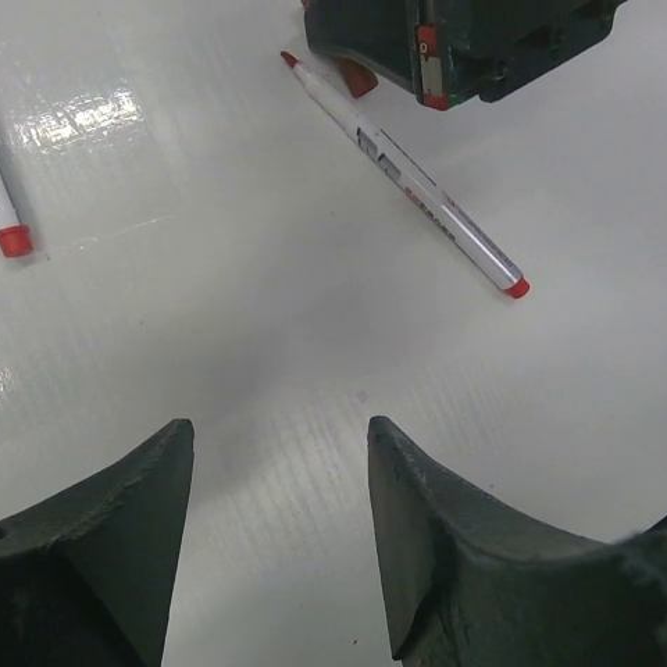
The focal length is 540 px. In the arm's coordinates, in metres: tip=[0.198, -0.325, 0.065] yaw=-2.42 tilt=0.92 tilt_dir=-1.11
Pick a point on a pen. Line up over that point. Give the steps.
Pen: at (373, 139)
Where the gripper would land: (242, 413)
Error right in the picture ≈ 0.047 m
Error up in the picture ≈ 0.102 m
Picture right, in the arm's axes = (cos(yaw), sin(yaw)) = (cos(-2.42), sin(-2.42)) = (-0.751, -0.661)
Picture up, in the arm's axes = (-sin(yaw), cos(yaw)) = (0.661, -0.751)
Move = error right × picture right + error up × picture up = 0.047 × (-0.751, -0.661) + 0.102 × (0.661, -0.751) = (0.032, -0.108) m
New position = tip + move = (0.198, -0.325) + (0.032, -0.108) = (0.230, -0.433) m
Length of the move = √(0.032² + (-0.108)²) = 0.113 m
Lined up already (within 0.02 m)? 0.113 ≥ 0.02, so no
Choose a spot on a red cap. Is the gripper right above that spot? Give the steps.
Red cap: at (14, 239)
Where the gripper would land: (242, 413)
Error right in the picture ≈ -0.074 m
Error up in the picture ≈ 0.056 m
Picture right, in the arm's axes = (cos(yaw), sin(yaw)) = (cos(-2.42), sin(-2.42)) = (-0.751, -0.661)
Picture up, in the arm's axes = (-sin(yaw), cos(yaw)) = (0.661, -0.751)
Move = error right × picture right + error up × picture up = -0.074 × (-0.751, -0.661) + 0.056 × (0.661, -0.751) = (0.093, 0.007) m
New position = tip + move = (0.198, -0.325) + (0.093, 0.007) = (0.291, -0.318) m
Length of the move = √(0.093² + 0.007²) = 0.093 m
Lined up (within 0.02 m)? 0.093 ≥ 0.02, so no
